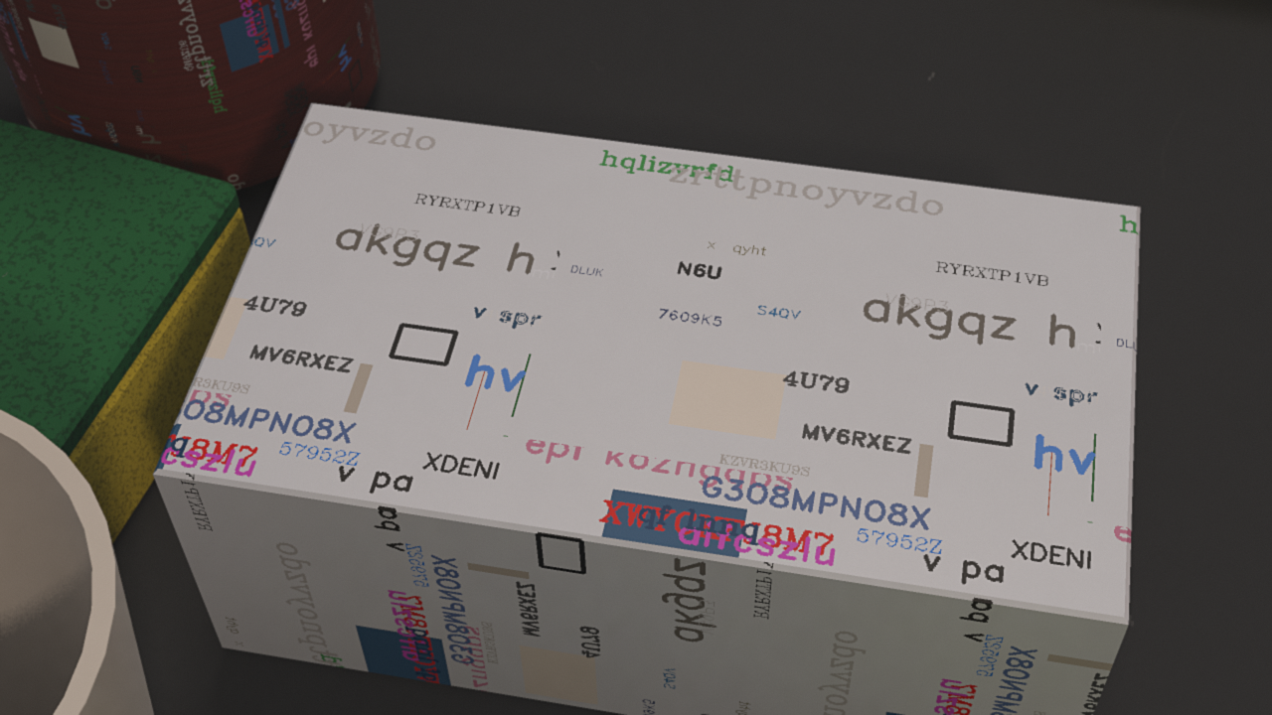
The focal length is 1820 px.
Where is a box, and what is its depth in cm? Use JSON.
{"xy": [666, 428], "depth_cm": 31.1}
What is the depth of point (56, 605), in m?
0.281
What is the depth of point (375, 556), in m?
0.316
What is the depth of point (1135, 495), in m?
0.375
